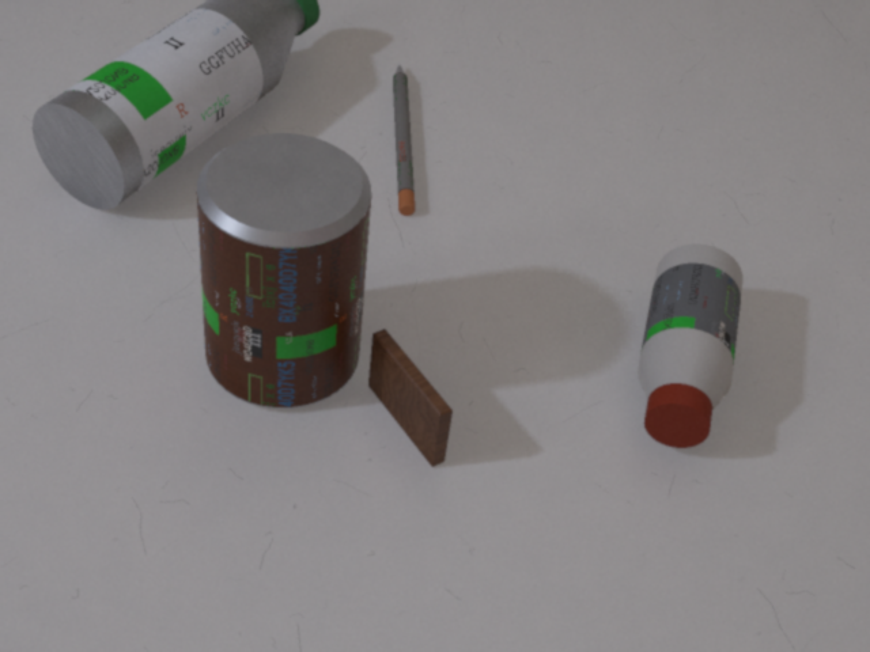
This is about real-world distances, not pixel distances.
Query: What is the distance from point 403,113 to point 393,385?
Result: 22.6 centimeters
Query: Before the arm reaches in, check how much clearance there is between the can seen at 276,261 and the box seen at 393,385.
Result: 0.8 centimeters
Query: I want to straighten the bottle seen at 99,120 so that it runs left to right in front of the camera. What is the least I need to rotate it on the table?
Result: 58°
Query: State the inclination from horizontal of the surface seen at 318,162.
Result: 0°
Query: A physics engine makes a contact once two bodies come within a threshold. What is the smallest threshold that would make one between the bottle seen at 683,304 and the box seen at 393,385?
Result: 9.1 centimeters
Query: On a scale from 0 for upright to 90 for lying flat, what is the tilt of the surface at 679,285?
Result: 58°
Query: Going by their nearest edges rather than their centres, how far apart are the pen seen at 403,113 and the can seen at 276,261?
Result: 8.6 centimeters
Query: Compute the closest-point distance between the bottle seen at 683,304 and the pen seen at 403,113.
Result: 13.6 centimeters
